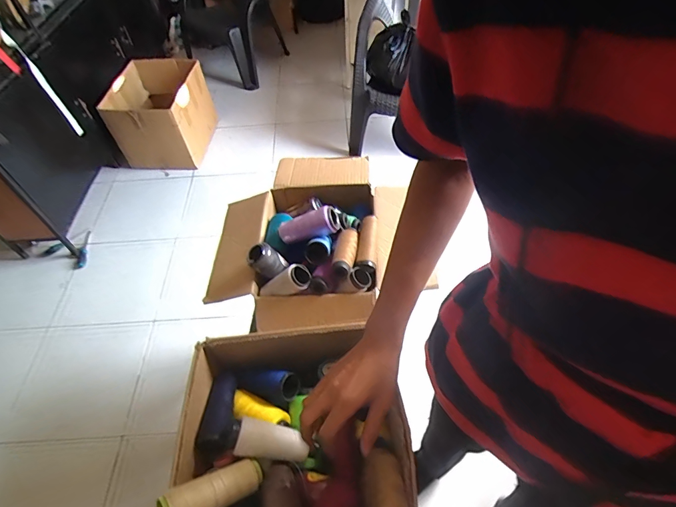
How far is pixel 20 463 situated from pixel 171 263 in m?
0.76

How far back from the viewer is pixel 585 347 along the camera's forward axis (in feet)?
0.91

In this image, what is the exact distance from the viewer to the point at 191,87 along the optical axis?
5.839ft

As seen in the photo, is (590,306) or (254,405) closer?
(590,306)

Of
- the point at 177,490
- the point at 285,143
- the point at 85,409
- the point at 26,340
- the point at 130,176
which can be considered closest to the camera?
the point at 177,490

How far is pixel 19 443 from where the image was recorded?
3.754 feet

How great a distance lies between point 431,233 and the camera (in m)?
0.42

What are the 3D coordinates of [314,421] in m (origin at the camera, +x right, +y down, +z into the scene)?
(-0.026, 0.183, 0.419)

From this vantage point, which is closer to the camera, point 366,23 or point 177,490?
point 177,490

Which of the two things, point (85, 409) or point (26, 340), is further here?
point (26, 340)

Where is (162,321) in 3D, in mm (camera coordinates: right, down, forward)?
(-637, 246, 1394)

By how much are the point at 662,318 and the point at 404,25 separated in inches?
66.73

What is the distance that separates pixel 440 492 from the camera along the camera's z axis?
1035 millimetres

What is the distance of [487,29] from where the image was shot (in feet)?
0.66

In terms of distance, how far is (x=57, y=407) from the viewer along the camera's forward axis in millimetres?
1247

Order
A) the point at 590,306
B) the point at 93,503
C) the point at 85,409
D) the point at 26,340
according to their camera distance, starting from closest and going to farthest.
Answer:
the point at 590,306 → the point at 93,503 → the point at 85,409 → the point at 26,340

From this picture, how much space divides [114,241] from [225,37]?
1.35 m

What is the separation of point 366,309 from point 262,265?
7.93 inches

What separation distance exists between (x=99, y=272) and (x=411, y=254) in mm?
1501

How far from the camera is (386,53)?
5.380 feet

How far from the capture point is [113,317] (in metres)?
1.40

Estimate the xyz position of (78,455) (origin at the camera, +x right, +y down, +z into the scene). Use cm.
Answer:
(-76.2, 59.2, 112.8)

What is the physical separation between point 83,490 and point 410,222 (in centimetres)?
121.5
